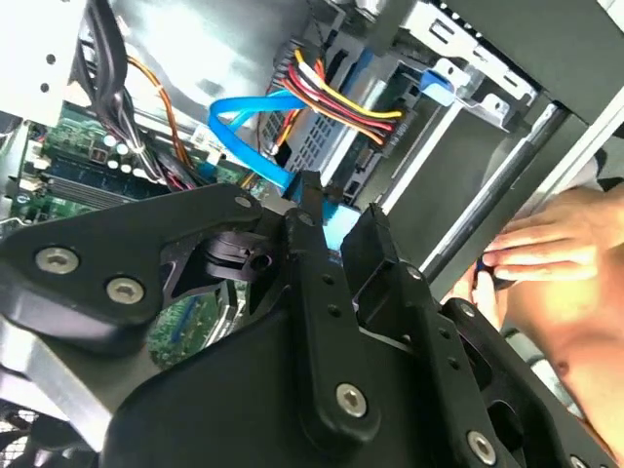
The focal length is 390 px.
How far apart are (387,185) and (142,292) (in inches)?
6.25

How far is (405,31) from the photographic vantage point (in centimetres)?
15.3

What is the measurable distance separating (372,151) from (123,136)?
0.471ft

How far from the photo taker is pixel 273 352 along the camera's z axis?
73 millimetres

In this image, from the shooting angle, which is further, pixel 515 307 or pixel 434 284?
pixel 515 307

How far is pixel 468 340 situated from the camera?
0.109 meters

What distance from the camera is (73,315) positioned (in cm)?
6.0

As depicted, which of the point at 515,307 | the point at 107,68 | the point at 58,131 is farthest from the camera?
the point at 515,307

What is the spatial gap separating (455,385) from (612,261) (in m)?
0.690

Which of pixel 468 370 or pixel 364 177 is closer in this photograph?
pixel 468 370

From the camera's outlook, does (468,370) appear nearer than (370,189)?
Yes

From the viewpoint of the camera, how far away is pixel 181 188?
0.860 feet

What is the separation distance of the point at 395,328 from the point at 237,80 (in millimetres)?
254

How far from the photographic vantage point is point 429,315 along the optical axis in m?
0.095

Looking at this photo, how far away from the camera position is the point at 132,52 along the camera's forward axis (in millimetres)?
267

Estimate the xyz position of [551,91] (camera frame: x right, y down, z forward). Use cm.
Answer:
(11.1, -6.5, 17.5)

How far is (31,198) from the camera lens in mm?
288

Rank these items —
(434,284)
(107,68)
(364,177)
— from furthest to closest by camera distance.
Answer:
(434,284)
(364,177)
(107,68)

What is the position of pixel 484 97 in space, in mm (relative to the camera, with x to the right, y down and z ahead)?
(84, -65, 186)

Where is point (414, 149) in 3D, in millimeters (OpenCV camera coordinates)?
(54, -43, 200)

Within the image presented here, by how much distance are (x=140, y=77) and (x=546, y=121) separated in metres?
0.256

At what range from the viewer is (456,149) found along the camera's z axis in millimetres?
247

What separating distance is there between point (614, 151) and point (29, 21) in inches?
44.51
